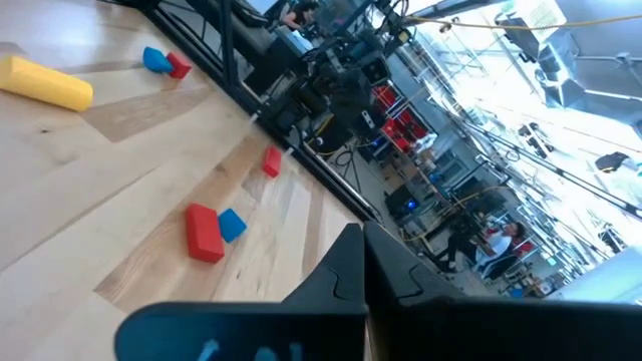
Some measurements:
Q1. Taking the top-left corner as the origin, which would have the minimum y pixel coordinate, the yellow block located at 32,80 or the red block located at 206,250?
A1. The yellow block

Q2. When the yellow block located at 32,80 is spotted before the red block located at 206,250 during a straight side-to-side glance across the photo, toward which side, right or left, is the glance moving?
A2. Right

Q3. To bring the red block located at 206,250 to the middle of the view, should the image content be dragged right or left?
A3. Right

Q4. If someone wants to set a spoon beside the yellow block located at 32,80 on the same side as the gripper, which side, left or right, in the camera's view should they use?
A4. Right

